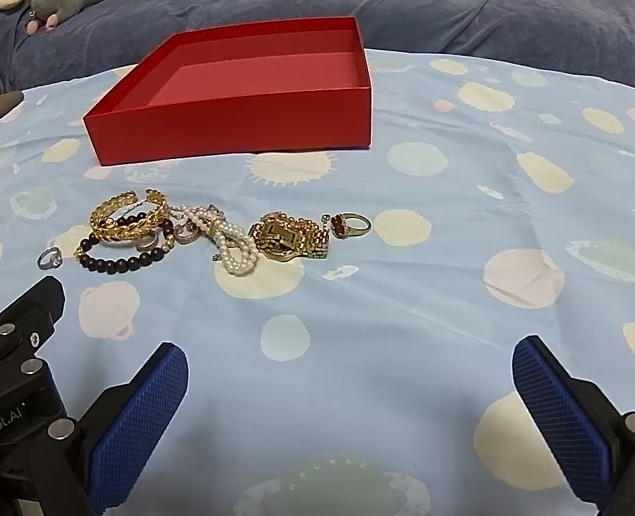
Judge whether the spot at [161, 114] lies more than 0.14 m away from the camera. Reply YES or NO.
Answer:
YES
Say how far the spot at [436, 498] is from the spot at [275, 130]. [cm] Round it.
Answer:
Approx. 26 cm
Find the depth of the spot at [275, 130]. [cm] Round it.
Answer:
Approx. 29 cm
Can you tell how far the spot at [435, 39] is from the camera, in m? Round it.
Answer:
Approx. 0.77 m
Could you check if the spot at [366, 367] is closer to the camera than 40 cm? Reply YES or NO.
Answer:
YES
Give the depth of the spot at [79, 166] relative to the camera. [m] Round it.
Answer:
Approx. 0.32 m
